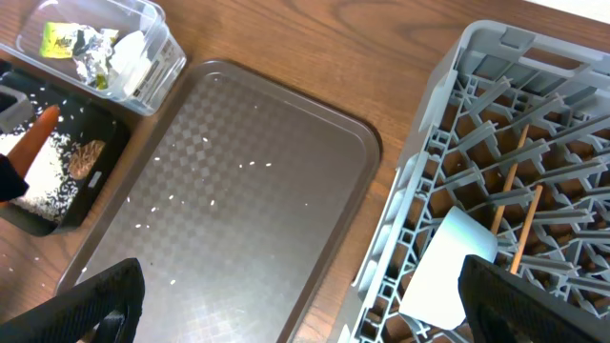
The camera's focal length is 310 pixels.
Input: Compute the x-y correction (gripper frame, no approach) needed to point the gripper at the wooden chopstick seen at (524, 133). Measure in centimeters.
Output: 27.6 centimeters right / 4.7 centimeters down
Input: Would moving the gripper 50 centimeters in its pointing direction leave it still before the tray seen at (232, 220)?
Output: No
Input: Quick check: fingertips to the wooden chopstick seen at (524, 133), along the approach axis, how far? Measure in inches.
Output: 11.7 inches
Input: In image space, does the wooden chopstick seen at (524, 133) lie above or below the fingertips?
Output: Above
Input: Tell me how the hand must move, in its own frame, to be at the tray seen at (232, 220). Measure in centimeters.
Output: 9.4 centimeters left / 15.9 centimeters down / 27.1 centimeters forward
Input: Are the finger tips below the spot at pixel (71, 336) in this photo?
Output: No
